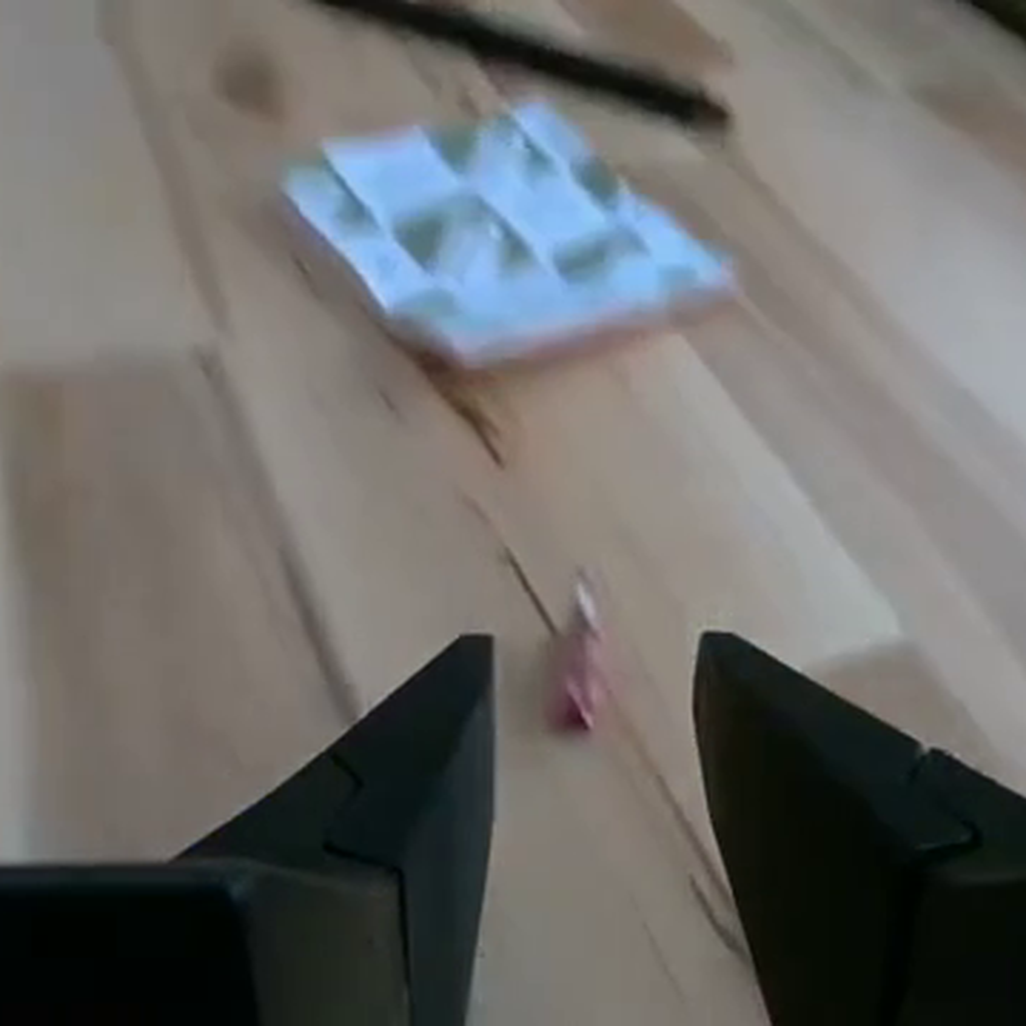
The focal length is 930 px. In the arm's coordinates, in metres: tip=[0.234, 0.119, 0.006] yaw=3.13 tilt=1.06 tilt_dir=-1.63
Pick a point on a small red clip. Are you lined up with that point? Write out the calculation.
Small red clip: pixel (579, 685)
Going straight down, the gripper lands at: (581, 774)
Gap right in the picture ≈ 0.001 m
Gap up in the picture ≈ 0.013 m
Picture right, in the arm's axes = (cos(yaw), sin(yaw)) = (cos(3.13), sin(3.13)) = (-1.000, 0.012)
Picture up, in the arm's axes = (-sin(yaw), cos(yaw)) = (-0.012, -1.000)
Move = gap right · picture right + gap up · picture up = 0.001 · (-1.000, 0.012) + 0.013 · (-0.012, -1.000) = (-0.001, -0.013) m
Goal = tip + move = (0.234, 0.119) + (-0.001, -0.013) = (0.233, 0.106) m
Distance to move = √((-0.001)² + (-0.013)²) = 0.013 m
Lined up (within 0.02 m)? 0.013 < 0.02, so yes
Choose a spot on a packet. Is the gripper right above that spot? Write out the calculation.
Packet: pixel (505, 229)
Going straight down, the gripper lands at: (581, 774)
Gap right in the picture ≈ -0.012 m
Gap up in the picture ≈ 0.125 m
Picture right, in the arm's axes = (cos(yaw), sin(yaw)) = (cos(3.13), sin(3.13)) = (-1.000, 0.012)
Picture up, in the arm's axes = (-sin(yaw), cos(yaw)) = (-0.012, -1.000)
Move = gap right · picture right + gap up · picture up = -0.012 · (-1.000, 0.012) + 0.125 · (-0.012, -1.000) = (0.011, -0.125) m
Goal = tip + move = (0.234, 0.119) + (0.011, -0.125) = (0.245, -0.006) m
Distance to move = √(0.011² + (-0.125)²) = 0.125 m
Lined up (within 0.02 m)? 0.125 ≥ 0.02, so no
